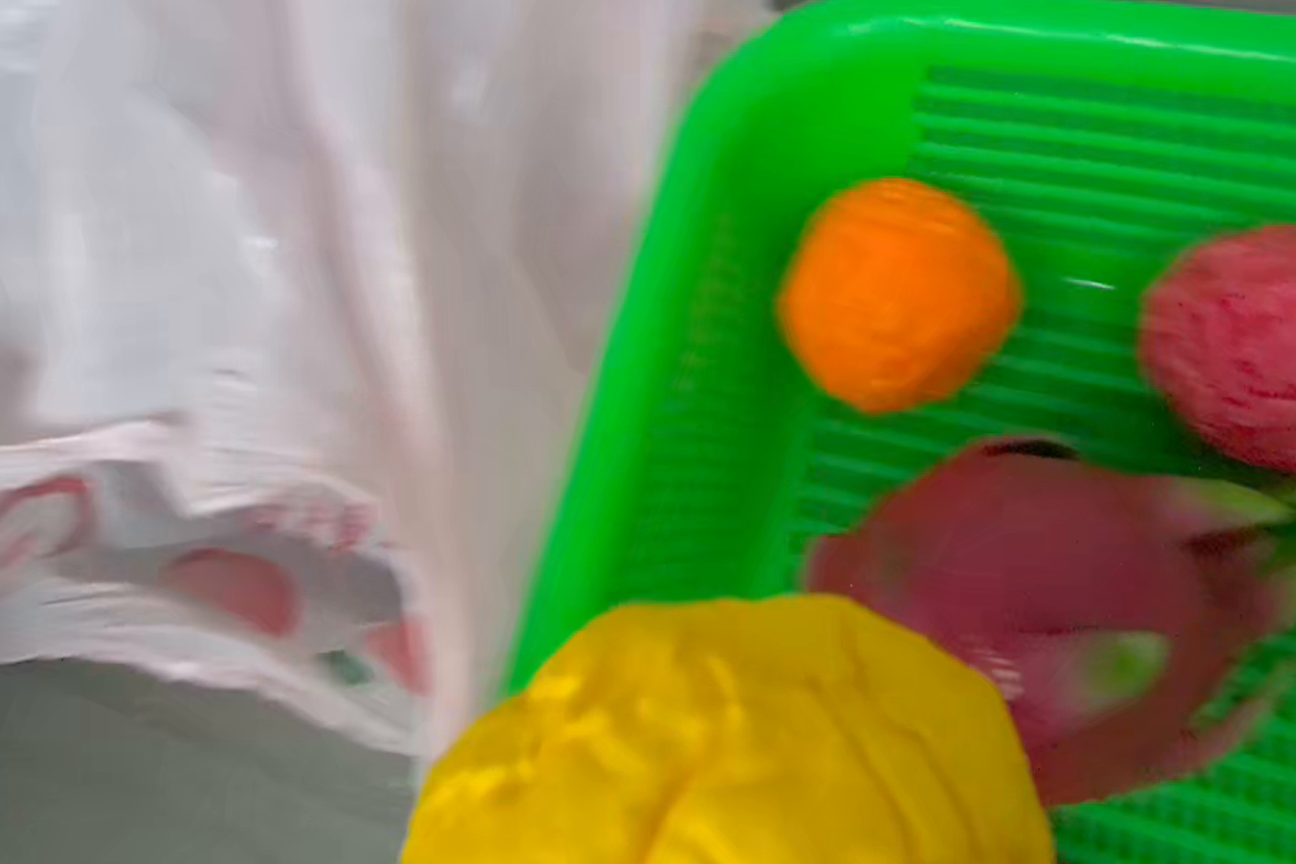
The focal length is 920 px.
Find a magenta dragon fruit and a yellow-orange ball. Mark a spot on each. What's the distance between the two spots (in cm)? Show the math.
Magenta dragon fruit: pixel (1099, 583), depth ≈ 22.0 cm
Yellow-orange ball: pixel (897, 309), depth ≈ 27.8 cm
Gap across the image ≈ 7.4 cm
Depth gap = 27.8 - 22.0 = 5.8 cm
Distance = √(gap across the image² + depth gap²) = √(7.4² + 5.8²) = 9.4 cm
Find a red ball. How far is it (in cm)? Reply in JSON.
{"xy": [1272, 325], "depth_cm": 26.1}
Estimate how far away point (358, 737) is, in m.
0.326
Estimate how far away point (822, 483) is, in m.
0.323
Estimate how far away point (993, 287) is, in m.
0.283
